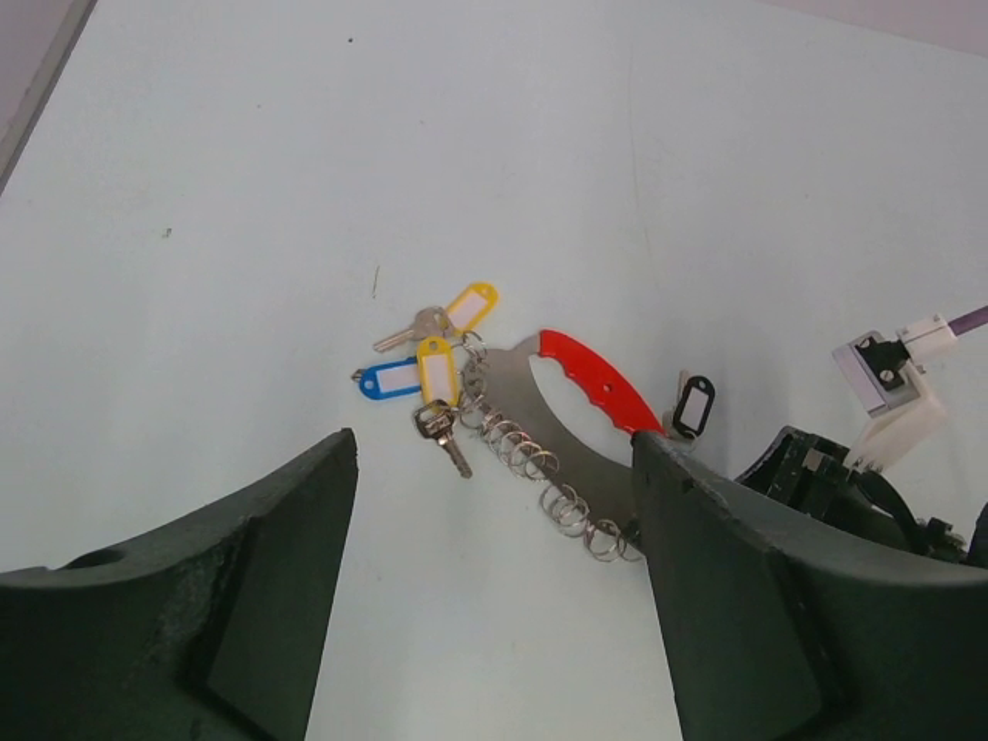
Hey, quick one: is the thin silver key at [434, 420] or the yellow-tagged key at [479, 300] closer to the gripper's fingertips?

thin silver key

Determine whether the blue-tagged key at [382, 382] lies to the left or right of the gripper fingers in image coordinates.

left

